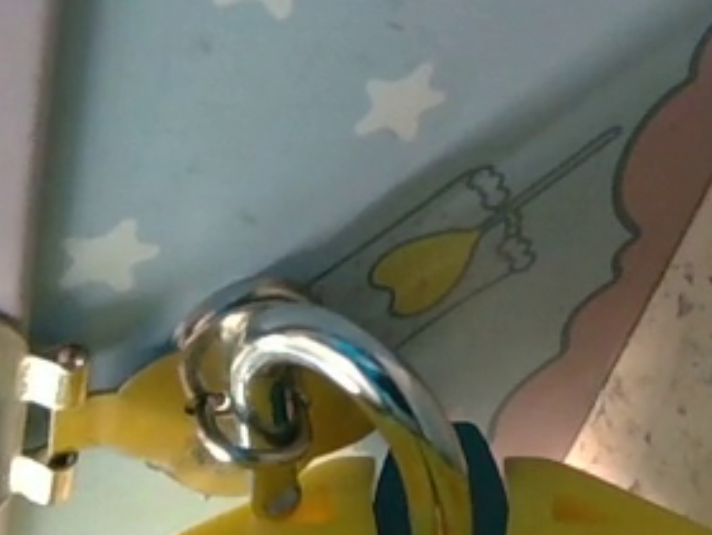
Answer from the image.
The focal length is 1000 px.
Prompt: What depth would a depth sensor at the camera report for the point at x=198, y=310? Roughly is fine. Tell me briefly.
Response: The point at x=198, y=310 is at a depth of 8 cm.

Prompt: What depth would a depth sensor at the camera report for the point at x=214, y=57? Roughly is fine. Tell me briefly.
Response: The point at x=214, y=57 is at a depth of 7 cm.

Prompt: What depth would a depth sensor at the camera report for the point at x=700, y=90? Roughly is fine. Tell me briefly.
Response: The point at x=700, y=90 is at a depth of 8 cm.

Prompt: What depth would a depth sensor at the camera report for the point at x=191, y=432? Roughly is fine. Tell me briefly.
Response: The point at x=191, y=432 is at a depth of 9 cm.

